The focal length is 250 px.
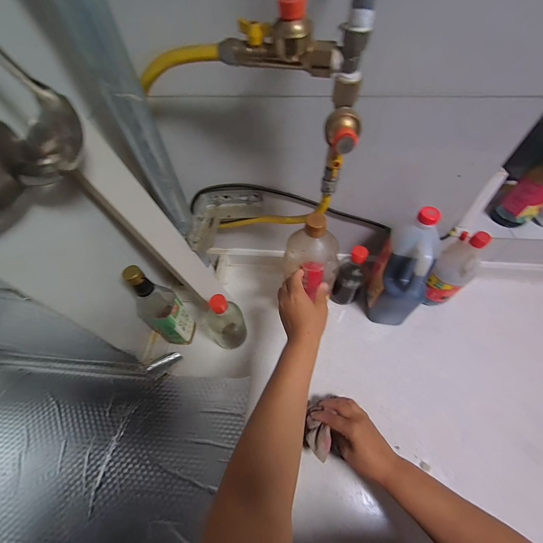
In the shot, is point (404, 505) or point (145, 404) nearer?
point (404, 505)

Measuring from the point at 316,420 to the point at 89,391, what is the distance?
493 millimetres

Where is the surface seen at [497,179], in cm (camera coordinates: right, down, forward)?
(42.9, -17.5, 47.5)

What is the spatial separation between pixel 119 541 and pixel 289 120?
772 mm

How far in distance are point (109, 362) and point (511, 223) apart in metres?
0.956

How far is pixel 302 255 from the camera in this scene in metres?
0.431

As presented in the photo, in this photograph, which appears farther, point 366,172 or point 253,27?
point 366,172

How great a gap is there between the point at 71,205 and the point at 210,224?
24.1cm

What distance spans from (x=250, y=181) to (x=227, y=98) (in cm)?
16.9

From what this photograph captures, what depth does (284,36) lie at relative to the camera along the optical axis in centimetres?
25.7

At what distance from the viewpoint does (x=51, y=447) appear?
50.0 cm

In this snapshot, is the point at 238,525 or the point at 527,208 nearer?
the point at 238,525

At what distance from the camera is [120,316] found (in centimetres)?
45.6

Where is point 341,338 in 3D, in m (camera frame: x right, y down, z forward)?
(0.167, 0.160, 0.600)

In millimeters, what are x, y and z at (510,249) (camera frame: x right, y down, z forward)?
(576, -52, 606)

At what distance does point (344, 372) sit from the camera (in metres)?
0.555

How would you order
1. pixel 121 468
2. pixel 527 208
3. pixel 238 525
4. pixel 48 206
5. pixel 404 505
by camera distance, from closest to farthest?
1. pixel 238 525
2. pixel 48 206
3. pixel 404 505
4. pixel 121 468
5. pixel 527 208

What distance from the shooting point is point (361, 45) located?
10.04 inches

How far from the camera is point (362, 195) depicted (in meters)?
0.636

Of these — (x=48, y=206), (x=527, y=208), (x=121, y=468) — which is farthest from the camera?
(x=527, y=208)

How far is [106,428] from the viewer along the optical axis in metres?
0.515

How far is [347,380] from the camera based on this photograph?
0.547 m

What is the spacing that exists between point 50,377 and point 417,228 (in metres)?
0.852
